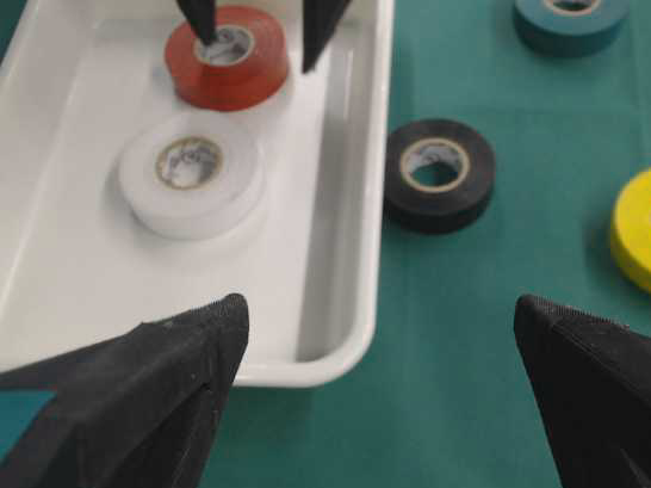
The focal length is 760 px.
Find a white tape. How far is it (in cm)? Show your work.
Location: (192, 173)
Opposite edges: (134, 211), (256, 141)
Apparent size = √((256 − 134)² + (211 − 141)²) = 141 px
True size ≈ 7.7 cm
Distance = focal length × true size / apparent size = 760 × 7.7 / 141 = 41.5 cm
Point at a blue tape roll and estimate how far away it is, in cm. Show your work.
Location: (568, 29)
Opposite edges: (518, 28), (619, 28)
Apparent size = 619 − 518 = 101 px
True size ≈ 6.1 cm
Distance = focal length × true size / apparent size = 760 × 6.1 / 101 = 45.9 cm
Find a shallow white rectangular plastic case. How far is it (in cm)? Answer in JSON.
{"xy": [86, 273], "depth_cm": 41.2}
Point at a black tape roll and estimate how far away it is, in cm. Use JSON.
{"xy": [446, 208], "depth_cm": 40.0}
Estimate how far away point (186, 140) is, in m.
0.425
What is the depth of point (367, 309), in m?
0.339
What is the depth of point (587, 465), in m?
0.131
